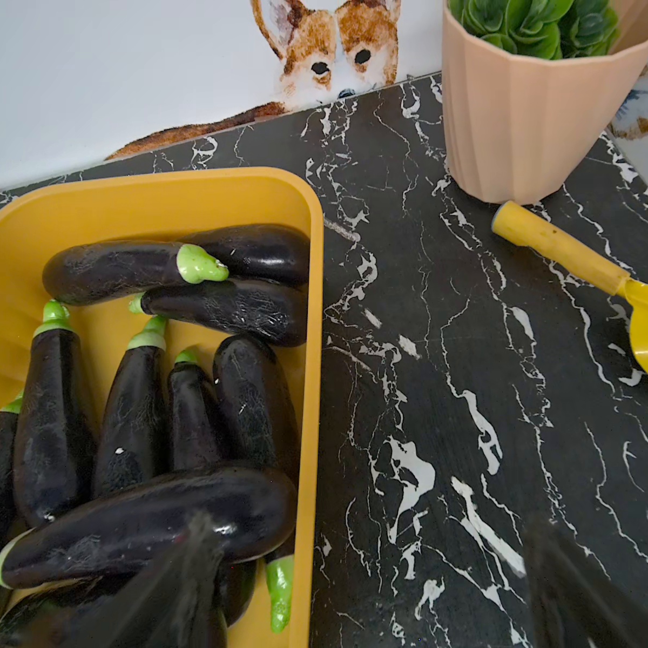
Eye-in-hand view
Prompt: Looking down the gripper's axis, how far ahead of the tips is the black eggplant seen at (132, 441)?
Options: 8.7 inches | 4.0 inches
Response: 4.0 inches

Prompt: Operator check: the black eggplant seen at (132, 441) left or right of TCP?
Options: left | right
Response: left

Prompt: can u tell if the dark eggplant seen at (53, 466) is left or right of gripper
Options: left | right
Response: left

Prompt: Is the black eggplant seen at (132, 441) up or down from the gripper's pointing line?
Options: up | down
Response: down

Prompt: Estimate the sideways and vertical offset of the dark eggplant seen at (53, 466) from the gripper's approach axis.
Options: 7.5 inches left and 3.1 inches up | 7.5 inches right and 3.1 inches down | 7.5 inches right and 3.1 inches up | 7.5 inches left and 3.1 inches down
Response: 7.5 inches left and 3.1 inches down

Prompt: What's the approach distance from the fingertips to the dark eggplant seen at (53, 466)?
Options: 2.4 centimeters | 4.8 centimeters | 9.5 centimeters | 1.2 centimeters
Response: 9.5 centimeters

